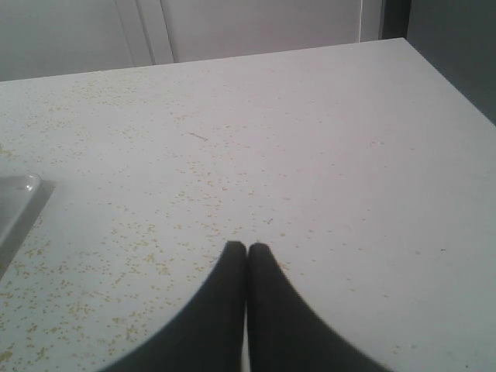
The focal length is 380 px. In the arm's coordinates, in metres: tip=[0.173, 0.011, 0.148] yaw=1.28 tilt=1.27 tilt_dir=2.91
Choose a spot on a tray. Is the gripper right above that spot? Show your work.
Tray: at (19, 189)
Spot straight below the gripper: below the picture
Offset right in the picture ≈ -0.271 m
Offset up in the picture ≈ 0.242 m
Picture right, in the arm's axes = (cos(yaw), sin(yaw)) = (cos(1.28), sin(1.28)) = (0.287, 0.958)
Picture up, in the arm's axes = (-sin(yaw), cos(yaw)) = (-0.958, 0.287)
Move = offset right * picture right + offset up * picture up = -0.271 * (0.287, 0.958) + 0.242 * (-0.958, 0.287) = (-0.310, -0.190) m
Target = tip + move = (0.173, 0.011) + (-0.310, -0.190) = (-0.137, -0.179) m
Length of the move = sqrt((-0.310)^2 + (-0.190)^2) = 0.364 m
Lined up (within 0.02 m)? 0.364 >= 0.02, so no
